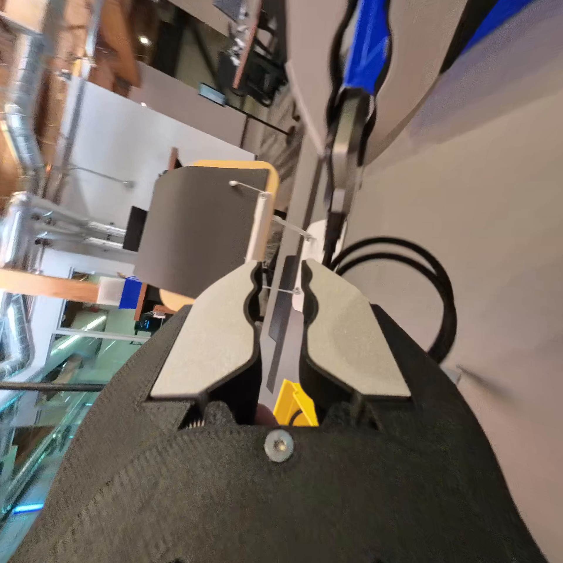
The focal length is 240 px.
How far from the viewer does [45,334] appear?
3.280 metres

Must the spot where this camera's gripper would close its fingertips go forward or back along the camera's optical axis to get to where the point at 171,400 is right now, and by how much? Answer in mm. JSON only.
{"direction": "back", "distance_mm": 82}

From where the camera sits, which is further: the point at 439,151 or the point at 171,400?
the point at 439,151

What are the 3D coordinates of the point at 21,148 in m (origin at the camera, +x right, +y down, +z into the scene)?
(-2.765, -1.416, 2.515)

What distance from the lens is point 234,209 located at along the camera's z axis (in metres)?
0.479

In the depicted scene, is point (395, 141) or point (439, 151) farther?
point (395, 141)

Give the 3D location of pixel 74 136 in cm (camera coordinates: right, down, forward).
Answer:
(-323.6, -226.4, 369.5)

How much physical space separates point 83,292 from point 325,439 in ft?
9.972

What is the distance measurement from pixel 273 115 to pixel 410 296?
16.945 feet

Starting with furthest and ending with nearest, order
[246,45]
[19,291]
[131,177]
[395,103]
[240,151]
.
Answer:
[240,151]
[131,177]
[19,291]
[246,45]
[395,103]

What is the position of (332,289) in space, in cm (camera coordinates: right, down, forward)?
(2.2, 0.4, 10.1)

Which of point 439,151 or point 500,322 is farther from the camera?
point 439,151

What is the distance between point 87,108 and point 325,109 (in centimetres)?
547.6

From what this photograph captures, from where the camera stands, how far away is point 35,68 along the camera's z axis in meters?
2.370

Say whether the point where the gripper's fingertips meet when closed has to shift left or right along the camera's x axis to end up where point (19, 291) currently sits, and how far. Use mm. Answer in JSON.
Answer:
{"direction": "left", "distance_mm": 2411}

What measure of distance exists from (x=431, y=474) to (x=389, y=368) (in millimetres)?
27

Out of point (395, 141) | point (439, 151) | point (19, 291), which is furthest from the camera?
point (19, 291)

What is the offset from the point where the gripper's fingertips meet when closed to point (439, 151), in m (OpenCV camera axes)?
(0.217, -0.169, 0.182)

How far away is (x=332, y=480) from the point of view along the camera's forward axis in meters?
0.044

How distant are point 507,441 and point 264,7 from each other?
2.782m

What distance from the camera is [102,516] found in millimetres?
40

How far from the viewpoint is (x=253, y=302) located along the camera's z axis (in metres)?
0.101

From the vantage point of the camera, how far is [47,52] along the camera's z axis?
8.003ft

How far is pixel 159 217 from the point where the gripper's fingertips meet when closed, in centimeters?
57.9

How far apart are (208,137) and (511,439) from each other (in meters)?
5.380

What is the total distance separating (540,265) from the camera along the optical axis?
211 millimetres

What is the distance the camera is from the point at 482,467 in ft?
0.161
